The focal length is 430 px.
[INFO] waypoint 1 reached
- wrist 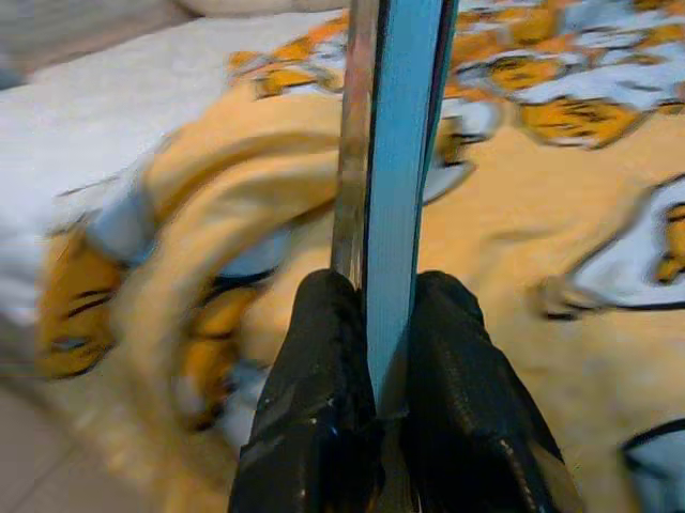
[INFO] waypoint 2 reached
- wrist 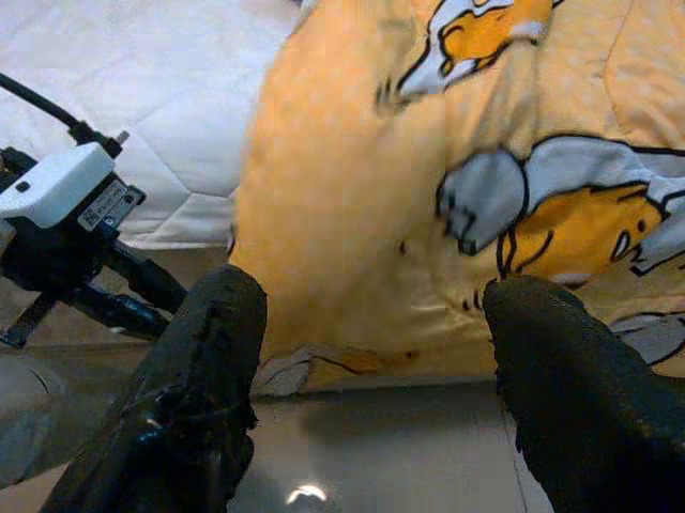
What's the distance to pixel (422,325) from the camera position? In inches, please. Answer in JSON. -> {"answer_in": 19.5}
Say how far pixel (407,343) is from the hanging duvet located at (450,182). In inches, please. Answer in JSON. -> {"answer_in": 8.5}
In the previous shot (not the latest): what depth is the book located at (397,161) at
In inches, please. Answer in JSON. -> {"answer_in": 2.8}
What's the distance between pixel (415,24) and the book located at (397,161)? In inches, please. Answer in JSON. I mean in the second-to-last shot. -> {"answer_in": 0.8}
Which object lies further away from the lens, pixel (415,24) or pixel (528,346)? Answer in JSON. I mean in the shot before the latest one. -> {"answer": "pixel (528,346)"}
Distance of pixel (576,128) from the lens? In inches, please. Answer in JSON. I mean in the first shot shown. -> {"answer_in": 16.8}
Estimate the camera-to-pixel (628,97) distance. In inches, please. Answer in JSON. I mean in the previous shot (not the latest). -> {"answer_in": 18.3}
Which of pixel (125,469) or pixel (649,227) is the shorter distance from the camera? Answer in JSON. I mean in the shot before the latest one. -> {"answer": "pixel (649,227)"}
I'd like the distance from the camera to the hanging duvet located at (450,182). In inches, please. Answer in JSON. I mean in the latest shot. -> {"answer_in": 15.2}
